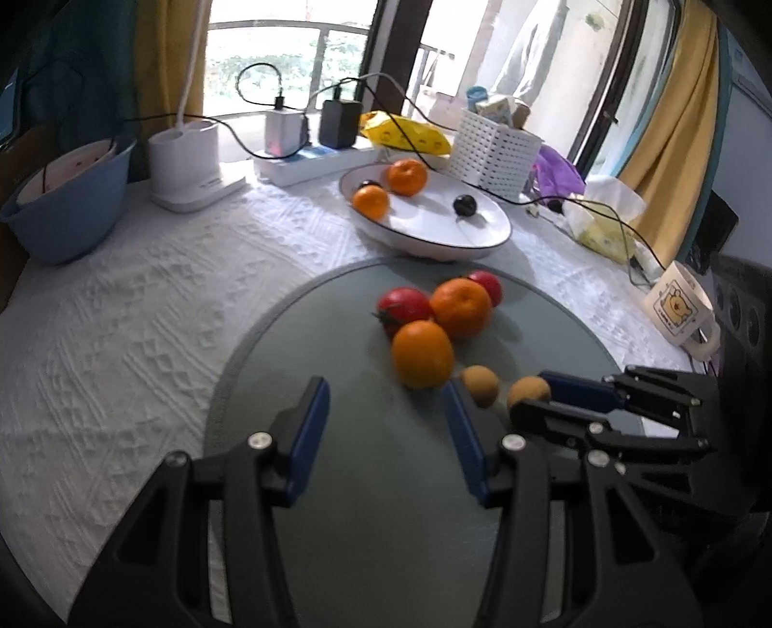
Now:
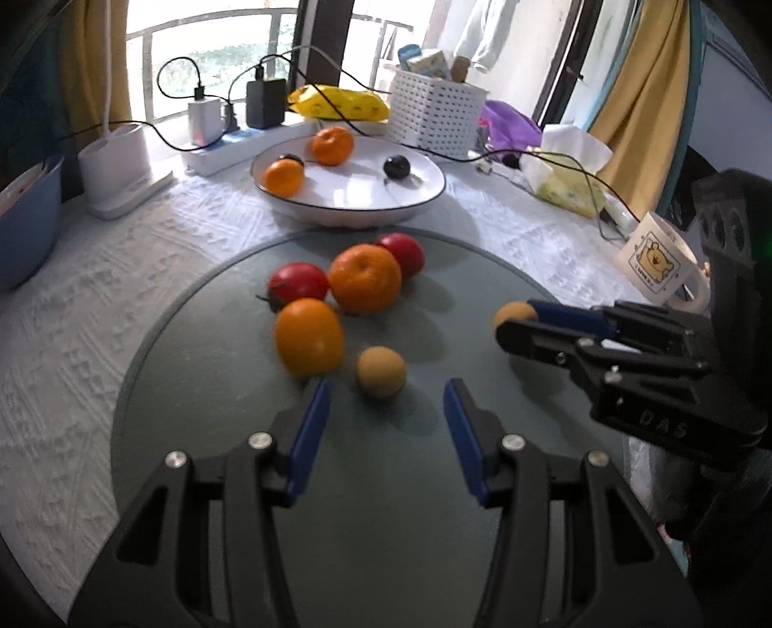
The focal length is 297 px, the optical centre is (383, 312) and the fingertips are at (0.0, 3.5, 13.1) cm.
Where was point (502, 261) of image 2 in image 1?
[553, 300]
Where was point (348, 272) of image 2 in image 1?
[453, 301]
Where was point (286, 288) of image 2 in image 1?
[401, 309]
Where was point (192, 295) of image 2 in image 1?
[292, 303]
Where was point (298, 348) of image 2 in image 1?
[418, 363]
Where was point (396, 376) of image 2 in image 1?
[493, 392]
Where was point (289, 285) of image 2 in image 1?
[404, 307]
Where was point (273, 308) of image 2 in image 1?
[384, 325]
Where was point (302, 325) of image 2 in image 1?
[421, 343]
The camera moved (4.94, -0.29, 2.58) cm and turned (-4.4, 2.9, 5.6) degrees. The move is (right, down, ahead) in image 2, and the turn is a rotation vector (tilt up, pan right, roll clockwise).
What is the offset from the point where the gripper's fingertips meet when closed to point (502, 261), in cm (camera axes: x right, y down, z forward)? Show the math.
Match in image 1: (553, 300)
Lens distortion: too large to triangulate
Estimated depth ≈ 23.1 cm
Right of the camera ≈ 9.9 cm
Down from the camera ≈ -4.3 cm
Offset = (right, down, depth) − fingertips = (9.9, -4.3, 23.1) − (0.0, 3.5, 13.1) = (9.9, -7.8, 10.0) cm
Is that point where the fingertips would close? no
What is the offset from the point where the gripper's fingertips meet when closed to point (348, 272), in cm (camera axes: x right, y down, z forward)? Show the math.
Match in image 1: (453, 301)
Lens distortion: small
Without the rotation = (453, 301) rotated by (4.4, -2.9, -5.6) degrees = (435, 272)
Shift in x = 435 − 348 = 87 px
Pixels from centre = 435 − 383 = 52 px
Depth = (focal length × move right − pixels from centre × move ahead) / shift = (297 × 4.94 − 52 × 2.58) / 87 = (1467.18 − 134.16) / 87 = 1333.02 / 87 = 15.3 cm
Right of the camera = (x − centre x) × depth / focal length = (348 − 383) × 15.3 / 297 = -1.8 cm
Down from the camera = (y − centre y) × depth / focal length = (272 − 312) × 15.3 / 297 = -2.1 cm
Offset = (right, down, depth) − fingertips = (-1.8, -2.1, 15.3) − (0.0, 3.5, 13.1) = (-1.8, -5.6, 2.2) cm
Is that point where the fingertips would close? no
